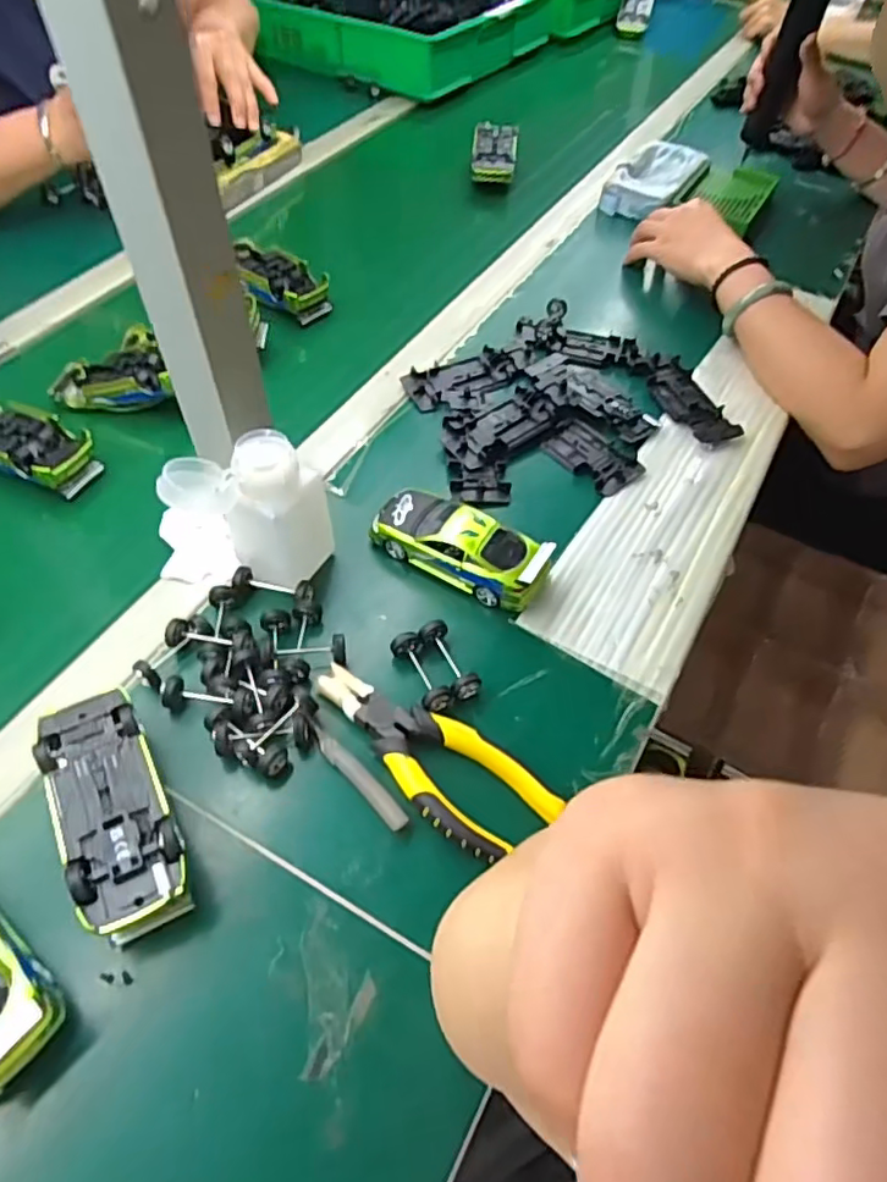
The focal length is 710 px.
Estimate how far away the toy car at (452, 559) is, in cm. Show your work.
Edge pixels: (376, 513), (537, 585)
Physical size ≈ 12.5 cm
Apparent size = √((537 − 376)² + (585 − 513)²) = 176 px
Depth = focal length × physical size ÷ apparent size = 710 × 12.5 ÷ 176 = 50.4 cm
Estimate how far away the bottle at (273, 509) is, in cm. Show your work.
Edge pixels: (262, 429), (292, 590)
Physical size ≈ 10.7 cm
Apparent size = √((292 − 262)² + (590 − 429)²) = 164 px
Depth = focal length × physical size ÷ apparent size = 710 × 10.7 ÷ 164 = 46.3 cm
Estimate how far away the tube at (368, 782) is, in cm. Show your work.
Edge pixels: (319, 734), (405, 828)
Physical size ≈ 7.5 cm
Apparent size = √((405 − 319)² + (828 − 734)²) = 127 px
Depth = focal length × physical size ÷ apparent size = 710 × 7.5 ÷ 127 = 41.9 cm
